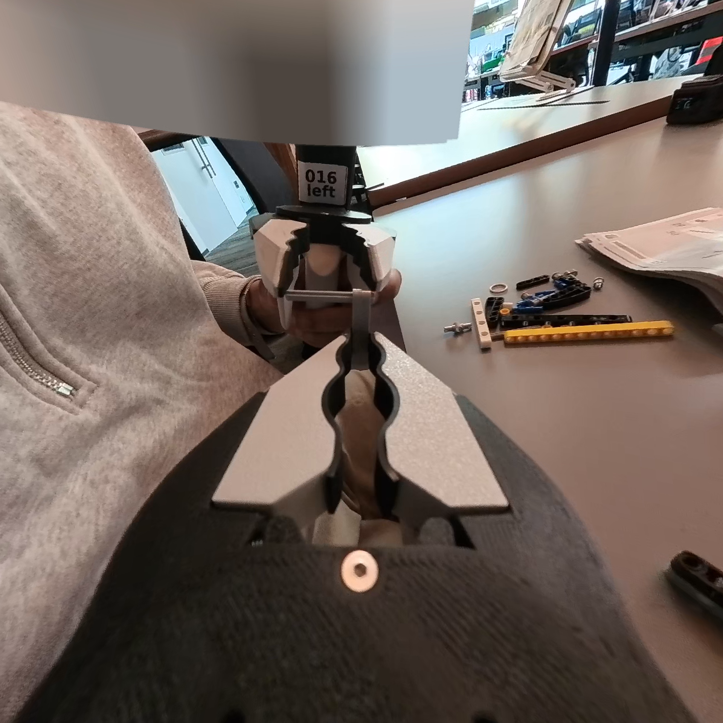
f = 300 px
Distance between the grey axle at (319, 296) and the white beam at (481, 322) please The 3D distance between the grey axle at (319, 296) and the white beam at (481, 322) comes to 179 mm.
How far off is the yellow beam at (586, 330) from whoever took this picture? From the viewpoint of this photo, the yellow beam at (586, 330) is 221 mm away.
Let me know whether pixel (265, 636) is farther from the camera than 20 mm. yes
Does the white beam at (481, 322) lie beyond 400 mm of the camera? no
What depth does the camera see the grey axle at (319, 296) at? The grey axle at (319, 296) sits 137 mm from the camera.
